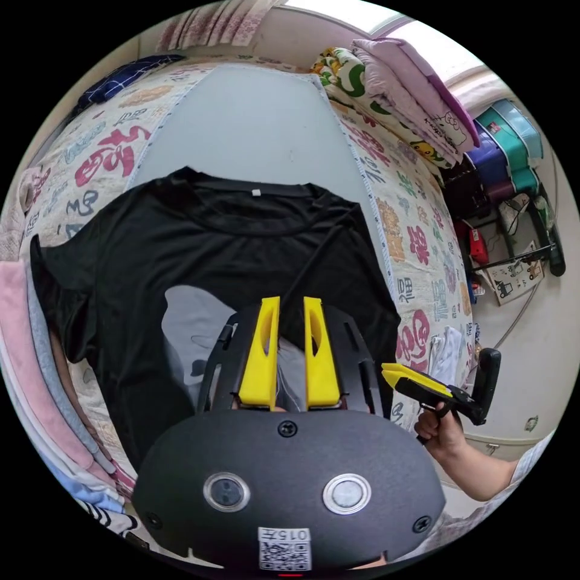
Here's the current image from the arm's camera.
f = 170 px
The distance between the lens and the spot at 273,191 is 322 millimetres.
Comparing the spot at 412,225 with the spot at 411,322, the nearer to the camera is the spot at 411,322.
Depth comparison of the spot at 434,257 and the spot at 301,264: the farther is the spot at 434,257.
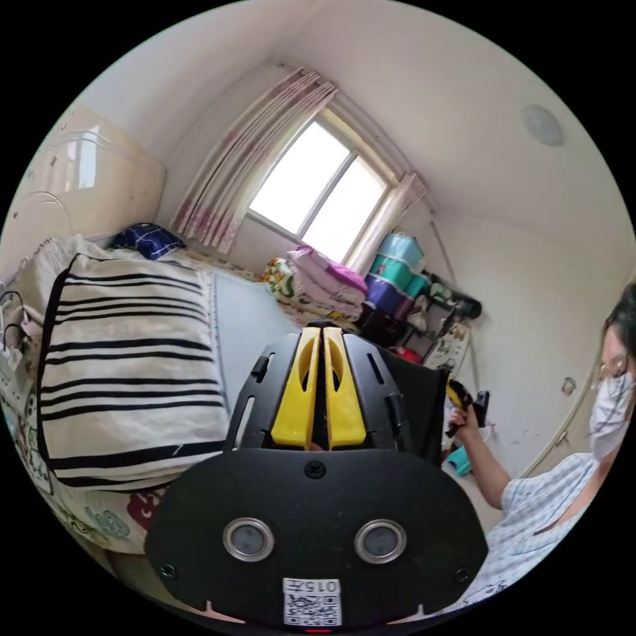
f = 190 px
The distance between the lens and the spot at 220,275 is 1742 millimetres.
Comparing the spot at 462,338 with the spot at 430,240, the nearer to the camera is the spot at 462,338.
Depth comparison of the spot at 354,180 and the spot at 242,191: the farther is the spot at 354,180.
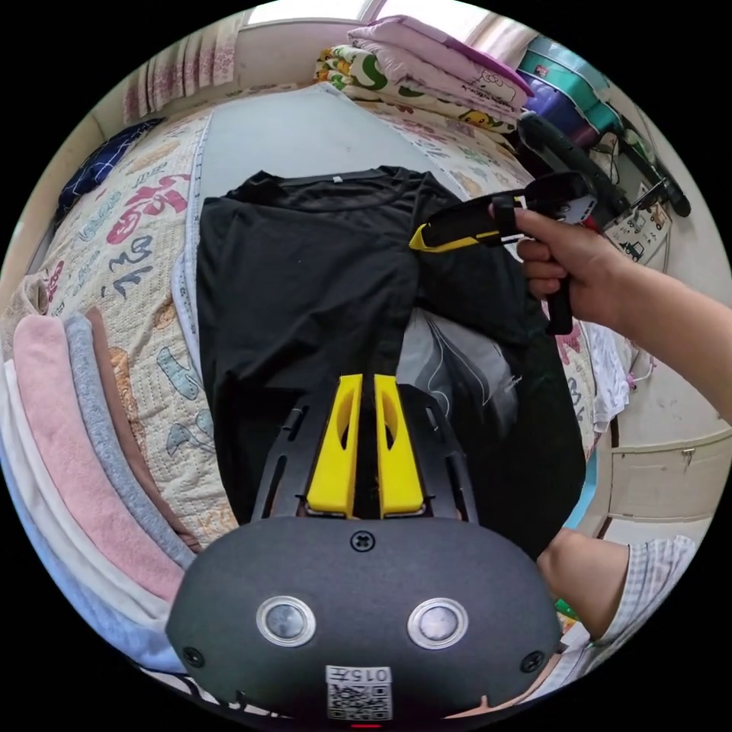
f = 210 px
The distance between the lens and the spot at 300,537 is 47 millimetres.
Depth comparison of the spot at 198,486 and the spot at 485,393: the farther is the spot at 485,393.
